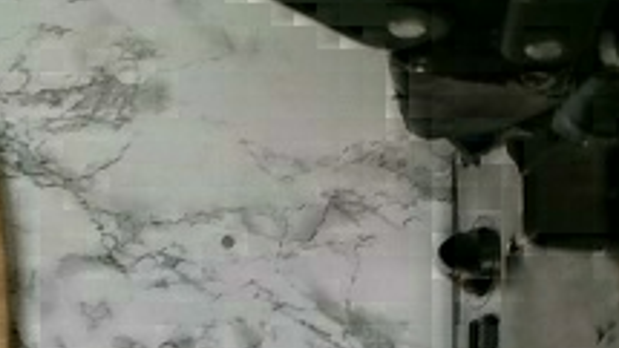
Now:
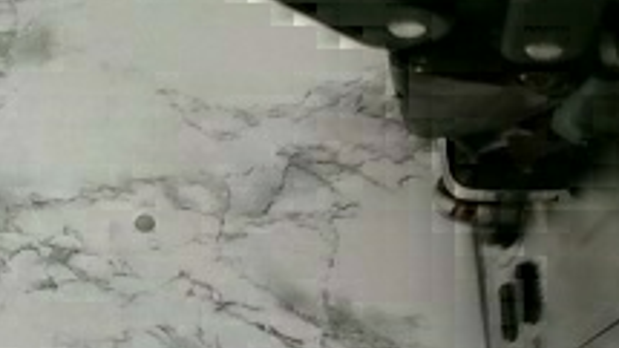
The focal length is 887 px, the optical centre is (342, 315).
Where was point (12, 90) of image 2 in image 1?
[136, 133]
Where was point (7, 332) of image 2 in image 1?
[133, 315]
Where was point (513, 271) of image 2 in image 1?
[481, 317]
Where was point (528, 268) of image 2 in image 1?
[491, 318]
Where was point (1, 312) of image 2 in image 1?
[130, 301]
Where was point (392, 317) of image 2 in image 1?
[391, 322]
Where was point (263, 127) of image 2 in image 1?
[313, 174]
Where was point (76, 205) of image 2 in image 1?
[181, 226]
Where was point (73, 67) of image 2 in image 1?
[178, 118]
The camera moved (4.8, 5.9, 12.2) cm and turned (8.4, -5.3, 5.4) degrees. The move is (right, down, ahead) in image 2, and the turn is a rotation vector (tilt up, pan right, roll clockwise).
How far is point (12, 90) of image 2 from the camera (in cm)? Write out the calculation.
Match in image 1: (136, 133)
Lens distortion: small
Corrected for the turn = (136, 133) rotated by (-8.4, 5.3, -5.4) degrees = (214, 283)
Parallax in x = 214 − 12 = 202 px
Pixels from centre = 214 − 342 = -128 px
Depth = (focal length × move right − pixels from centre × move ahead) / parallax = (887 × 4.8 − (-128) × 12.2) / 202 = (4257.6 − (-1561.6)) / 202 = 5819.2 / 202 = 28.8 cm
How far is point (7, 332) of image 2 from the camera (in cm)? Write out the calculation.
Match in image 1: (133, 315)
Lens distortion: small
Corrected for the turn = (133, 315) rotated by (-8.4, 5.3, -5.4) degrees = (223, 461)
Parallax in x = 223 − 7 = 216 px
Pixels from centre = 223 − 342 = -119 px
Depth = (focal length × move right − pixels from centre × move ahead) / parallax = (887 × 4.8 − (-119) × 12.2) / 216 = (4257.6 − (-1451.8)) / 216 = 5709.4 / 216 = 26.4 cm
